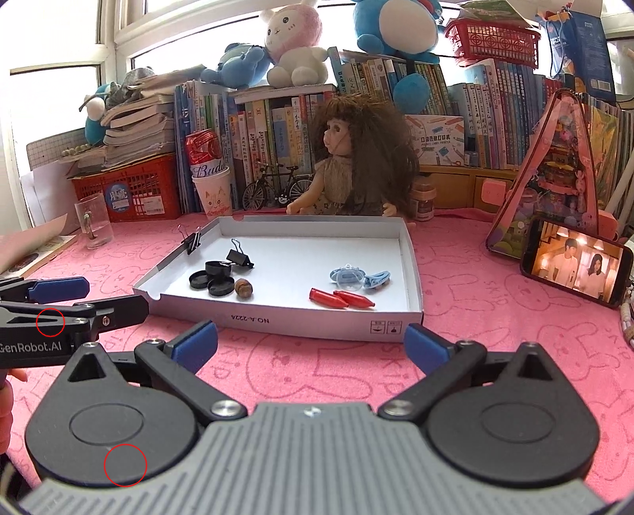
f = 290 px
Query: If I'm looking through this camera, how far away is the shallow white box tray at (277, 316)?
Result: 9.9 inches
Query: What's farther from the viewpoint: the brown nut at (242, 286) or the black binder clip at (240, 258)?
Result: The black binder clip
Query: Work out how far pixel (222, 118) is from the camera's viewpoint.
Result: 22.0 inches
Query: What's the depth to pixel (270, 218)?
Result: 18.3 inches
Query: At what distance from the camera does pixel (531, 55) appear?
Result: 15.2 inches
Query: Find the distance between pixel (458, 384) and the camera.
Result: 2.6 inches
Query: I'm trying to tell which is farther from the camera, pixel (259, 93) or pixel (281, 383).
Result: Pixel (259, 93)
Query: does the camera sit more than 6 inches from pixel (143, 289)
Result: Yes
